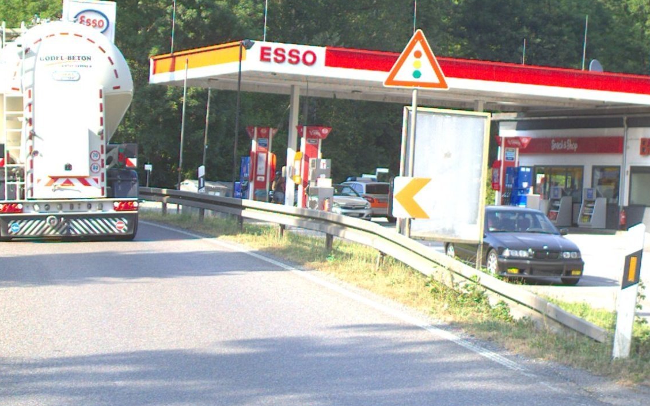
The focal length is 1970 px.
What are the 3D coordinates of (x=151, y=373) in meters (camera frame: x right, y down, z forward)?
(-1.24, 1.21, 14.13)

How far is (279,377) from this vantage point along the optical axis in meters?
13.7

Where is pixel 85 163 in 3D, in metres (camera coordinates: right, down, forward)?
(-4.03, -0.67, 33.18)

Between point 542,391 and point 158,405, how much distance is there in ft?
8.47

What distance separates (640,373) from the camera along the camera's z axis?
1400cm

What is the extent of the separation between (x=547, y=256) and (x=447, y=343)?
19.7 meters

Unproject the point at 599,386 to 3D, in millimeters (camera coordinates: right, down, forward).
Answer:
(1891, 1255, 13634)

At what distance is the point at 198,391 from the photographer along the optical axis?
508 inches

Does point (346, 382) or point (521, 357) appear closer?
point (346, 382)

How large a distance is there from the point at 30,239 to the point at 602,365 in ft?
67.0

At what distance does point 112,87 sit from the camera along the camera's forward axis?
110 ft

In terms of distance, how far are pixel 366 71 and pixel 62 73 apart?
2957 centimetres

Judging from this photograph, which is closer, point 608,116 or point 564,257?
point 564,257

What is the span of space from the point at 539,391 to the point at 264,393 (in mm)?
1803

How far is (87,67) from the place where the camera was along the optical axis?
33.5 metres

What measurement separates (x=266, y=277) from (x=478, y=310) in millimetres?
6161

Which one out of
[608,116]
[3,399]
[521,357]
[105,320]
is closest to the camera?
[3,399]

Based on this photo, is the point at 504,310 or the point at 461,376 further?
the point at 504,310

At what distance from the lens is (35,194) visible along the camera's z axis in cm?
3325

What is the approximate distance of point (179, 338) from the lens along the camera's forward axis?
54.5 feet

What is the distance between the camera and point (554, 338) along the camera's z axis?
1597 cm

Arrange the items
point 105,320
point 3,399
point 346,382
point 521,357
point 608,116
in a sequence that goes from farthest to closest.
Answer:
point 608,116 > point 105,320 > point 521,357 > point 346,382 > point 3,399

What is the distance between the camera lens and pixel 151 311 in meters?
19.4
